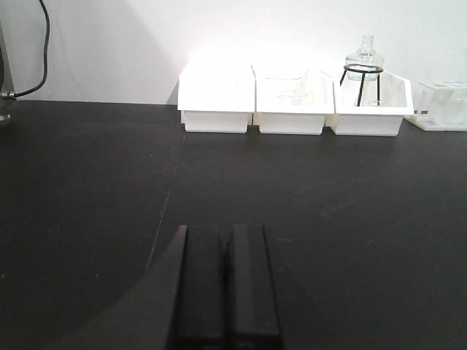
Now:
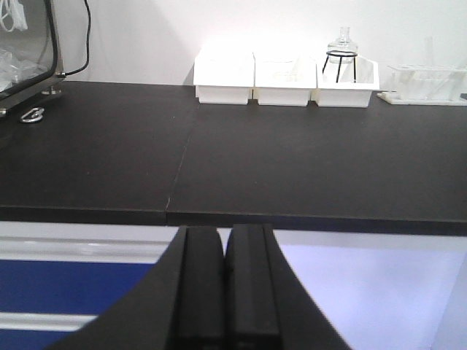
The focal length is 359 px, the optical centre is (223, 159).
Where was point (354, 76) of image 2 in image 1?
[377, 96]
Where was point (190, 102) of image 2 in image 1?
[174, 130]
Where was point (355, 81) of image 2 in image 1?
[379, 102]
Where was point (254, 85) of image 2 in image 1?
[255, 110]
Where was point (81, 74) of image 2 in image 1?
[40, 92]
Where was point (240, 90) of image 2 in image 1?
[237, 116]
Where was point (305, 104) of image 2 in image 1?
[319, 132]
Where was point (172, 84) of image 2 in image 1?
[153, 104]
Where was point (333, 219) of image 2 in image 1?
out of view
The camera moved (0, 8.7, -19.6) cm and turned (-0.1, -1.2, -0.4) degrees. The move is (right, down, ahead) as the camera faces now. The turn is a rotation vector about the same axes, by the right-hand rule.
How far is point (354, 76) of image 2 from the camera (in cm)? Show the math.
Same point in image 1: (377, 96)
Lens distortion: small
Corrected for the turn = (377, 96) rotated by (0.1, 1.2, 0.4) degrees = (386, 96)
Parallax in x = 386 − 354 = 32 px
Pixels from centre = 386 − 223 = 163 px
Depth = (focal length × move right − pixels from centre × move ahead) ÷ parallax = (359 × 0 − 163 × (-19.6)) ÷ 32 = (0 − (-3194.8)) ÷ 32 = 3194.8 ÷ 32 = 99.8 cm
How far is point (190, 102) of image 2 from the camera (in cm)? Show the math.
Same point in image 1: (174, 130)
Lens distortion: small
Corrected for the turn = (174, 130) rotated by (0.1, 1.2, 0.4) degrees = (182, 129)
Parallax in y = 129 − 102 = 27 px
Pixels from centre = 129 − 159 = -30 px
Depth = (focal length × move down − pixels from centre × move ahead) ÷ parallax = (359 × 8.7 − (-30) × (-19.6)) ÷ 27 = (3123.3 − 588) ÷ 27 = 2535.3 ÷ 27 = 93.9 cm
